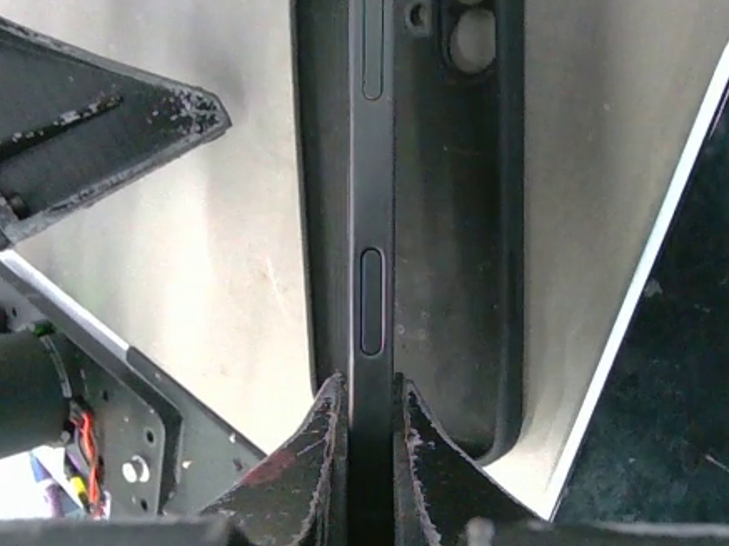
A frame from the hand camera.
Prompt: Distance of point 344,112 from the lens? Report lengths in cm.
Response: It's roughly 21 centimeters from the lens.

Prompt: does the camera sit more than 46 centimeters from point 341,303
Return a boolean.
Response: false

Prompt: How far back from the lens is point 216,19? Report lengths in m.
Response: About 0.24 meters from the camera.

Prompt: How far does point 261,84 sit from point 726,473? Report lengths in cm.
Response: Approximately 19 centimeters.

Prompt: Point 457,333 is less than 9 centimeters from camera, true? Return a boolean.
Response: false

